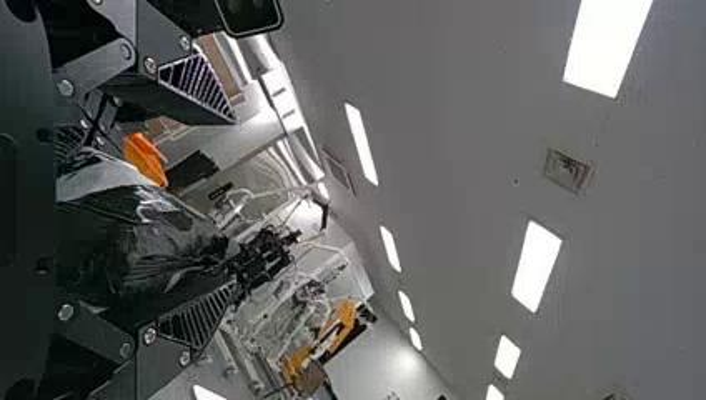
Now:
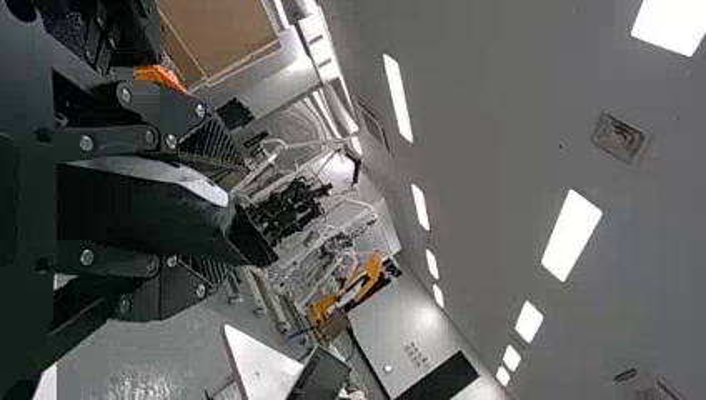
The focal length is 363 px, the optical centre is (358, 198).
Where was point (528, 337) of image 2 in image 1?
[508, 373]
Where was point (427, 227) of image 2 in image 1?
[398, 268]
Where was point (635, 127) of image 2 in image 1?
[580, 160]
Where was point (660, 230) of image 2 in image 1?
[614, 254]
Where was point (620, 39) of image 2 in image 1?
[555, 83]
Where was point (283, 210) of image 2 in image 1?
[252, 261]
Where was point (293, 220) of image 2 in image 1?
[263, 271]
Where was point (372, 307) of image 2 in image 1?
[348, 357]
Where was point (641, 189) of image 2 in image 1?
[592, 216]
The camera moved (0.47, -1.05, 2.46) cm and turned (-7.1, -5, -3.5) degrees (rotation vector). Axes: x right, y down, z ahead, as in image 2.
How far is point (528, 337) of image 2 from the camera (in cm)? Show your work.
Same point in image 1: (508, 373)
Lens distortion: small
With the camera's turn undone = (508, 373) rotated by (7.1, 5, 3.5) degrees = (528, 335)
Parallax in y = 335 - 337 = -2 px, too small to triangulate
Estimated depth: about 506.0 cm
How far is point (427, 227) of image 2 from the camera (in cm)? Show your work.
Same point in image 1: (398, 268)
Lens distortion: small
With the camera's turn undone = (398, 268) rotated by (7.1, 5, 3.5) degrees = (427, 226)
Parallax in y = 226 - 227 = -1 px, too small to triangulate
Estimated depth: about 628.3 cm
